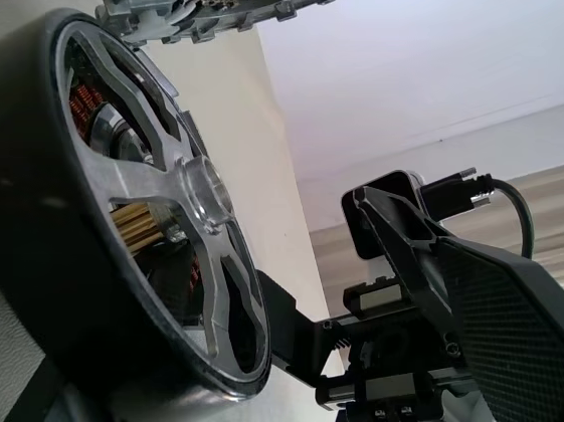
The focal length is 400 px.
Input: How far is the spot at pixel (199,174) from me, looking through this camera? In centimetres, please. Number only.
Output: 8.7
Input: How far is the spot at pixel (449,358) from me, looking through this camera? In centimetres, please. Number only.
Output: 12.9
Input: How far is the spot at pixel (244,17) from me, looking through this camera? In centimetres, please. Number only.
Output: 13.2
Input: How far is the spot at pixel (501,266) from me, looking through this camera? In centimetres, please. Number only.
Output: 7.3
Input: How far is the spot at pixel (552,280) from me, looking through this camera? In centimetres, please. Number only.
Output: 6.8
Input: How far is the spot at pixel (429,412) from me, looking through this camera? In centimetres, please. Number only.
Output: 12.5
